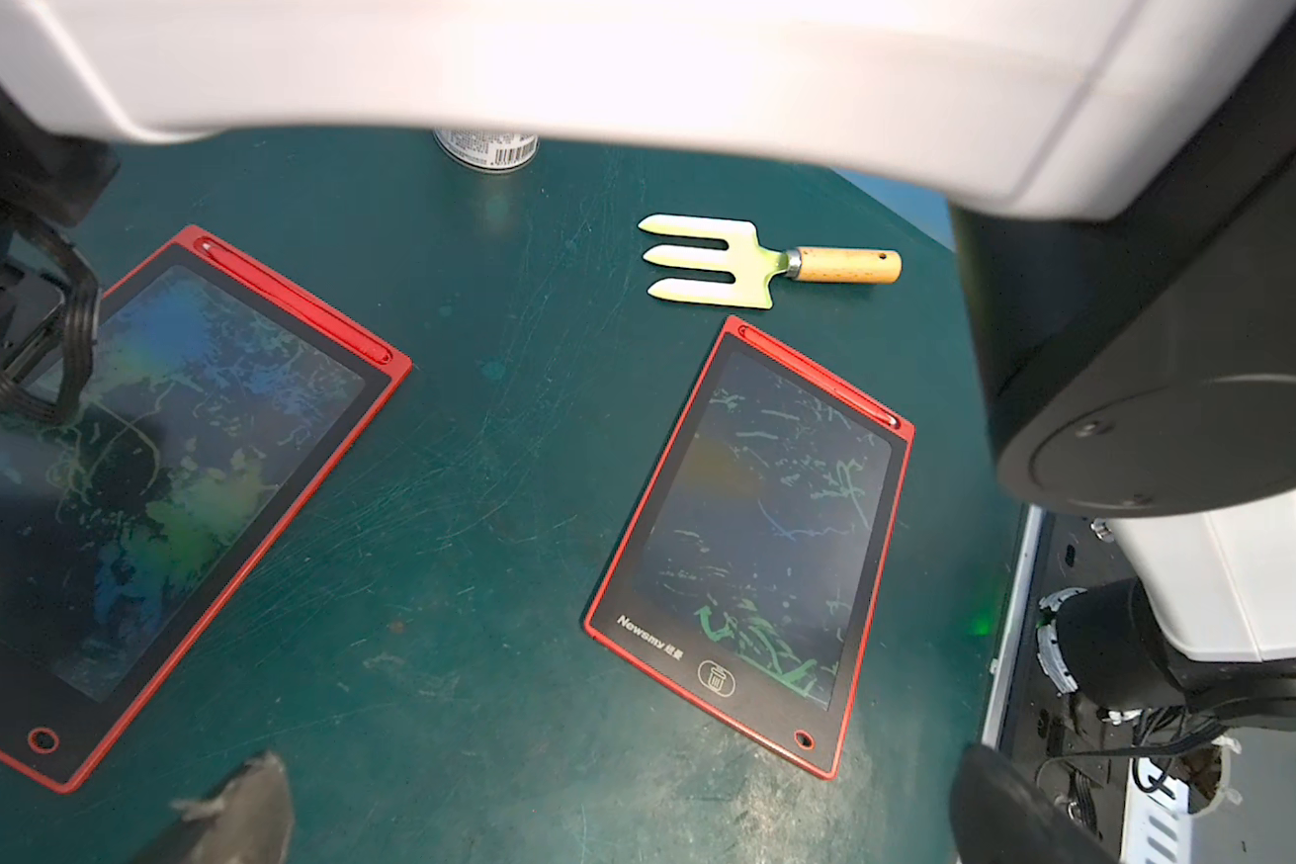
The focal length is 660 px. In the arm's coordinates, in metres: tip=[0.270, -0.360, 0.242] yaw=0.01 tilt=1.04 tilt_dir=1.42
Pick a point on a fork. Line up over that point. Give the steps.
Fork: pixel (741, 261)
Going straight down, the gripper lands at: (477, 799)
Offset right in the picture ≈ 0.148 m
Offset up in the picture ≈ 0.301 m
Picture right, in the arm's axes = (cos(yaw), sin(yaw)) = (cos(0.01), sin(0.01)) = (1.000, 0.010)
Picture up, in the arm's axes = (-sin(yaw), cos(yaw)) = (-0.010, 1.000)
Move = offset right · picture right + offset up · picture up = 0.148 · (1.000, 0.010) + 0.301 · (-0.010, 1.000) = (0.145, 0.302) m
New position = tip + move = (0.270, -0.360) + (0.145, 0.302) = (0.415, -0.058) m
Length of the move = √(0.145² + 0.302²) = 0.335 m
Lined up already (within 0.02 m)? 0.335 ≥ 0.02, so no
